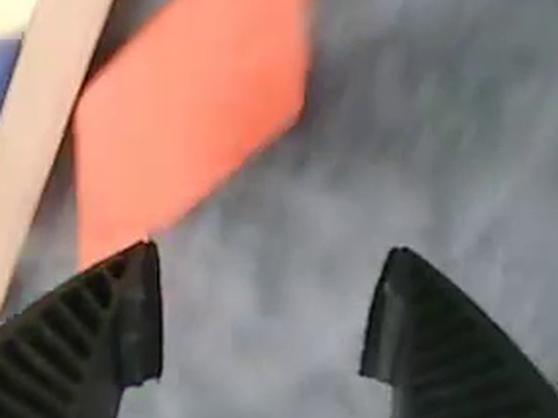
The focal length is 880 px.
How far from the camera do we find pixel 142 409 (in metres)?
0.175

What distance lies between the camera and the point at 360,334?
0.547ft

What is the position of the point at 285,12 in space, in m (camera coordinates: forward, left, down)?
(0.127, -0.001, -0.028)

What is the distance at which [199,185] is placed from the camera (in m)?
0.141

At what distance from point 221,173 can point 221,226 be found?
0.017 m

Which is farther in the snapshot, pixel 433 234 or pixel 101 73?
pixel 433 234

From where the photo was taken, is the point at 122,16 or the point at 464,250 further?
the point at 464,250

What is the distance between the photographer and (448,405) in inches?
3.87

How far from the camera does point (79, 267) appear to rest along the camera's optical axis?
0.159 metres

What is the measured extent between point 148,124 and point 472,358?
2.36 inches

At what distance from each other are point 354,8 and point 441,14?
1.3 centimetres

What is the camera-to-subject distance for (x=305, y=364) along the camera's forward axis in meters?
0.170

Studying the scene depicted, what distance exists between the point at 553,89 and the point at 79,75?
7.4 cm

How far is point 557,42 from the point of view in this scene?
0.454 ft

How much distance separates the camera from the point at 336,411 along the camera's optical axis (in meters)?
0.176

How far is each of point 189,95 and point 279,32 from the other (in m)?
0.017

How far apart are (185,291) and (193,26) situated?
0.176ft

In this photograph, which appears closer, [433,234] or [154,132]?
[154,132]

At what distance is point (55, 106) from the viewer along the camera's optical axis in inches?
5.23

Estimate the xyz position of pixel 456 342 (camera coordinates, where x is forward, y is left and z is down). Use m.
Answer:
(0.108, -0.021, 0.016)

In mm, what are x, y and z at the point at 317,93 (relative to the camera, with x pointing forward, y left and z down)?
(141, -6, -19)
